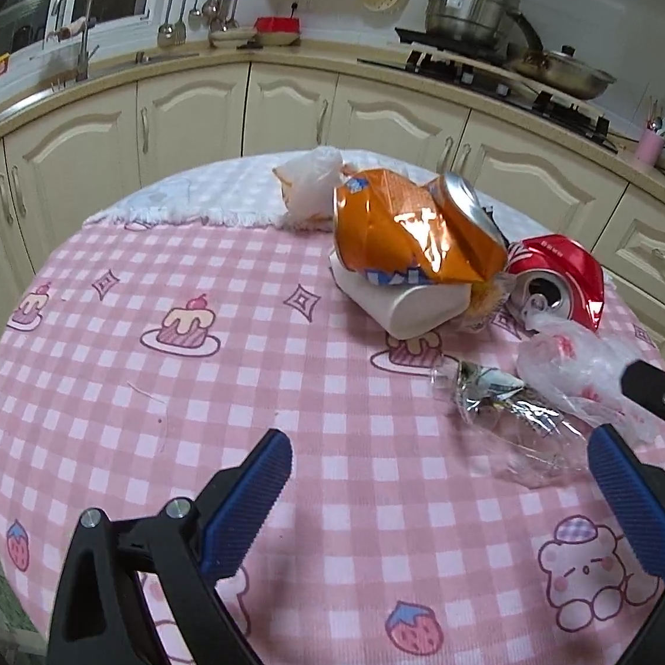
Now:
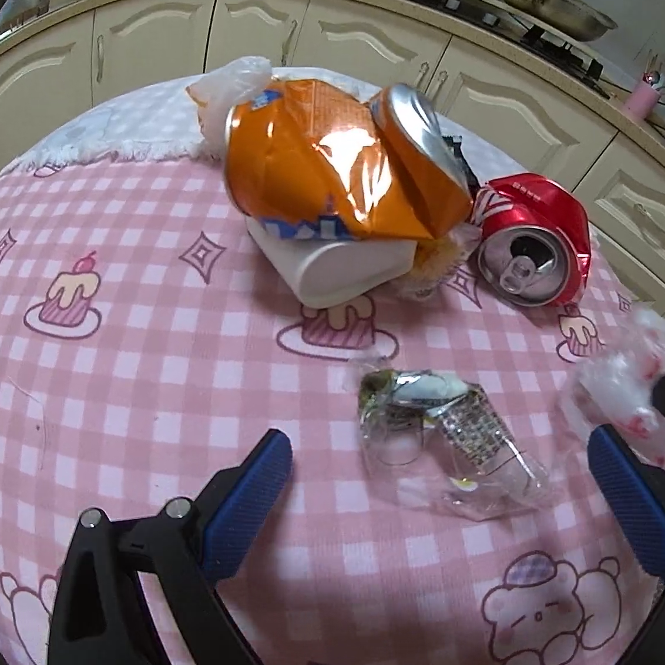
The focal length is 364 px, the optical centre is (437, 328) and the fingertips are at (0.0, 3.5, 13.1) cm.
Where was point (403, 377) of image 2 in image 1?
[484, 369]
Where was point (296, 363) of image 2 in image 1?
[387, 377]
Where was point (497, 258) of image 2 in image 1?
[528, 299]
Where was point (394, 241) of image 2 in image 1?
[458, 284]
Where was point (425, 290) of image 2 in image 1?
[478, 324]
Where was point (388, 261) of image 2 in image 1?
[453, 301]
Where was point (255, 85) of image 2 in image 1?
[330, 169]
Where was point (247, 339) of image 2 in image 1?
[347, 360]
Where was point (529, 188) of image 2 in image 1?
[548, 243]
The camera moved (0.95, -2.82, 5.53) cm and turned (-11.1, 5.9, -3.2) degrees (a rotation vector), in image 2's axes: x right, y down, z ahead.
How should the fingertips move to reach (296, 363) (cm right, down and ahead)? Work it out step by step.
In image 1: (387, 377)
Lens distortion: small
Corrected for the turn = (387, 377) rotated by (11.1, -5.9, 3.2) degrees = (348, 302)
Parallax in y = 302 - 363 = -61 px
Pixels from centre = 302 - 328 = -26 px
Depth = (focal length · move down - pixels from centre · move ahead) / parallax = (364 · (-2.82) - (-26) · 5.53) / (-61) = (-1026.48 - (-143.78)) / (-61) = -882.7 / (-61) = 14.5 cm
Right of the camera ≈ -5.9 cm
Down from the camera ≈ 1.5 cm
Offset = (right, down, depth) - fingertips = (-5.9, 1.5, 14.5) - (0.0, 3.5, 13.1) = (-5.9, -2.0, 1.4) cm
Between the fingers? no
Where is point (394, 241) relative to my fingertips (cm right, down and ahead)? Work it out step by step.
In image 1: (458, 284)
Lens distortion: small
Corrected for the turn = (458, 284) rotated by (11.1, -5.9, 3.2) degrees = (425, 210)
Parallax in x = 425 - 394 = 31 px
Pixels from centre = 425 - 437 = -12 px
Depth = (focal length · move right - pixels from centre · move ahead) / parallax = (364 · 0.95 - (-12) · 5.53) / 31 = (345.8 - (-66.36)) / 31 = 412.16 / 31 = 13.3 cm
Right of the camera = (x - centre x) · depth / focal length = (394 - 437) · 13.3 / 364 = -1.6 cm
Down from the camera = (y - centre y) · depth / focal length = (241 - 328) · 13.3 / 364 = -3.2 cm
Offset = (right, down, depth) - fingertips = (-1.6, -3.2, 13.3) - (0.0, 3.5, 13.1) = (-1.6, -6.7, 0.2) cm
Between the fingers? no
